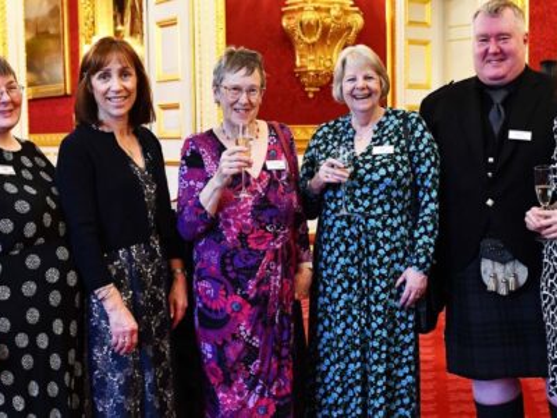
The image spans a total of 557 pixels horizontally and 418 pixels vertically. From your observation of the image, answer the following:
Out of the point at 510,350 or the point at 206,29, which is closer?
the point at 510,350

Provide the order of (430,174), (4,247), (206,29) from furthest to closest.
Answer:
(206,29), (430,174), (4,247)

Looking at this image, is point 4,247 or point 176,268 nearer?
point 4,247

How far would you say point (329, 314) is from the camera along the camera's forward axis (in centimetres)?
313

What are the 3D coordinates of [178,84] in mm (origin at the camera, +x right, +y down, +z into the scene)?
(-893, -1119, 7916)

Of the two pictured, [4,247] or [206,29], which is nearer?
[4,247]

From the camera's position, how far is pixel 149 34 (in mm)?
8200

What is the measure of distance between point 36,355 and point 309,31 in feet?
19.3

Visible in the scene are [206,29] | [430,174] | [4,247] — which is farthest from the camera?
[206,29]

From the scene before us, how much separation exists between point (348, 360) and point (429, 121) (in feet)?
2.96

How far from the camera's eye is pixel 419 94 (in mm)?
9468

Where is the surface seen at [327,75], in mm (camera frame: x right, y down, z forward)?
(464, -1248, 8242)

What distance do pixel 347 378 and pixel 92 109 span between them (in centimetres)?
128

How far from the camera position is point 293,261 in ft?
10.3

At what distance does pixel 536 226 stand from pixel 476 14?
2.68ft

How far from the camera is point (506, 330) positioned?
293cm

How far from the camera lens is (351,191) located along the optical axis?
3036mm

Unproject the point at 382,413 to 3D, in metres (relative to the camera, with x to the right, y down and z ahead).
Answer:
(0.36, 0.72, 3.08)

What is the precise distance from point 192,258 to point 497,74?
4.01ft

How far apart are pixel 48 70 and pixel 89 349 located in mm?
9813

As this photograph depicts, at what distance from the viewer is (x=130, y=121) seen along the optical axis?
9.78ft

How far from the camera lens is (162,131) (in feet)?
26.9

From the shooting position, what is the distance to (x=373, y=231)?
9.92 ft
